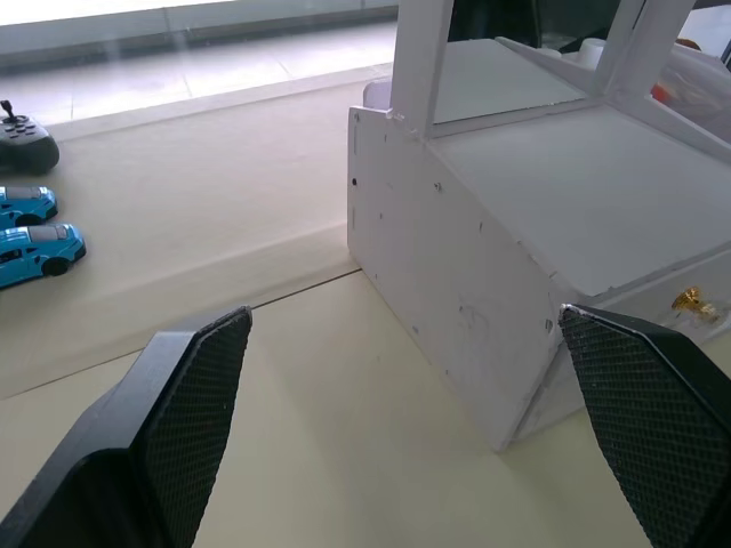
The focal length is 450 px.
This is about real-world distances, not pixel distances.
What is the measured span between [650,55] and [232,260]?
30.8cm

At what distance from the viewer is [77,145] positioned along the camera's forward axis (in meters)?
0.480

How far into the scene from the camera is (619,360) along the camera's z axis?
0.261ft

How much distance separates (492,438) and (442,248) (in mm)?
105

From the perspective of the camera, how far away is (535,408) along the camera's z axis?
20.6cm

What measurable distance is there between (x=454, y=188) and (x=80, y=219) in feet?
1.116

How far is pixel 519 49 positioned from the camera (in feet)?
0.953

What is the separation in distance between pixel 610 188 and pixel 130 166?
1.411 ft

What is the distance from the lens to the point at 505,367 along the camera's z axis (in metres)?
0.205

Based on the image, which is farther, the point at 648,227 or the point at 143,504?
the point at 648,227

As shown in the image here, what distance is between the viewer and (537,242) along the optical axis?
179 millimetres

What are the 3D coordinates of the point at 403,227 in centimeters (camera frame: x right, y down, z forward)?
(2.2, -2.6, 25.8)

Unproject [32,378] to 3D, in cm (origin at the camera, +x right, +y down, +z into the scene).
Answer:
(-20.1, 6.4, 26.9)

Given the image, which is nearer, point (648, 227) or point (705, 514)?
point (705, 514)

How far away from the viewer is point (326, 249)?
36.4cm

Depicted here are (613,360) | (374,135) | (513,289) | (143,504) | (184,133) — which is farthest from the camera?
(184,133)

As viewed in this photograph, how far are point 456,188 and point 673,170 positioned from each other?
0.121m

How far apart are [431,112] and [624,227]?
0.324ft

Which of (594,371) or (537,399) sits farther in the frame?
(537,399)

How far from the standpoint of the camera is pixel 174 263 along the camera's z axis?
348 millimetres

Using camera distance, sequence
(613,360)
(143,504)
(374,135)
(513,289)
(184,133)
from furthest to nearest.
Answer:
(184,133), (374,135), (513,289), (613,360), (143,504)

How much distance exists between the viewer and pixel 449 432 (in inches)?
9.73

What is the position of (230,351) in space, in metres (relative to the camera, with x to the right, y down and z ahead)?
(-0.026, 0.015, 0.086)
